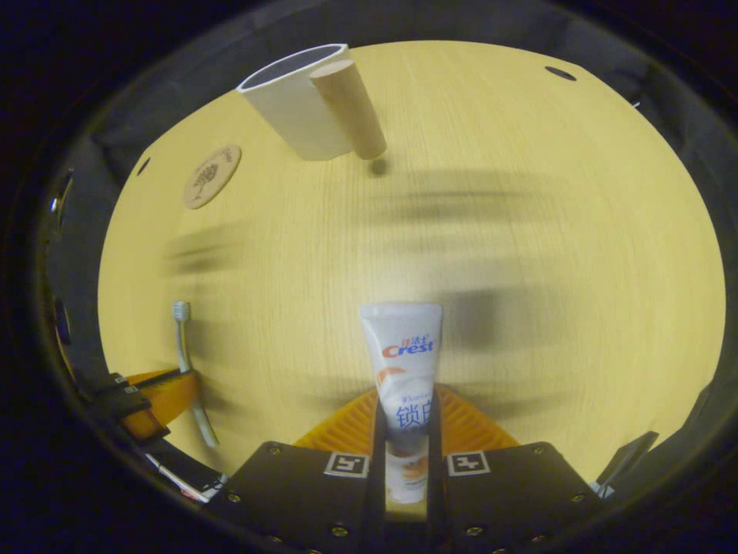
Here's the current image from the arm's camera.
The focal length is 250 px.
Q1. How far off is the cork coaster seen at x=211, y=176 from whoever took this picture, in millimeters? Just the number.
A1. 194

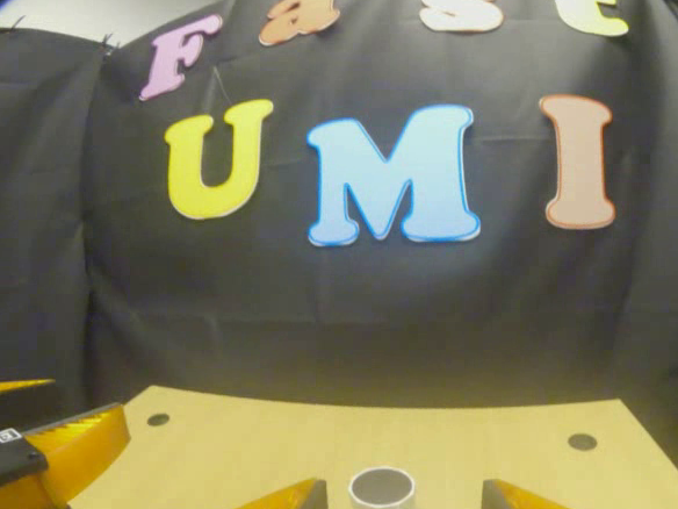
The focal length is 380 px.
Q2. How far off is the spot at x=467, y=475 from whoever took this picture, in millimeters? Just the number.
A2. 451

